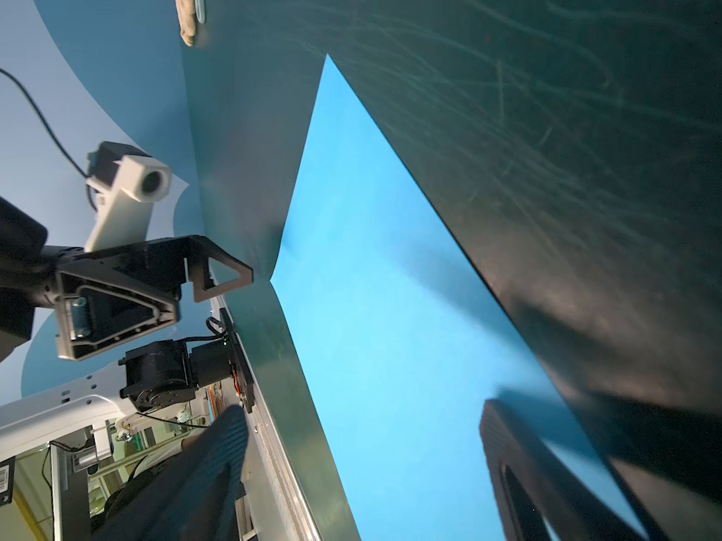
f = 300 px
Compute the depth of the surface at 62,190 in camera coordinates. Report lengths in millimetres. Around 578 mm.
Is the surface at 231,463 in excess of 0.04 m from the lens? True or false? True.
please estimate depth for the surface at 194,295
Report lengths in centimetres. Around 31.1 cm.
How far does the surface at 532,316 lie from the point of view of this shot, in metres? Around 0.082 m.
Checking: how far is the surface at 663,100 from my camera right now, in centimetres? Around 5.4 cm.
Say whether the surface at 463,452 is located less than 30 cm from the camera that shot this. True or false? True.
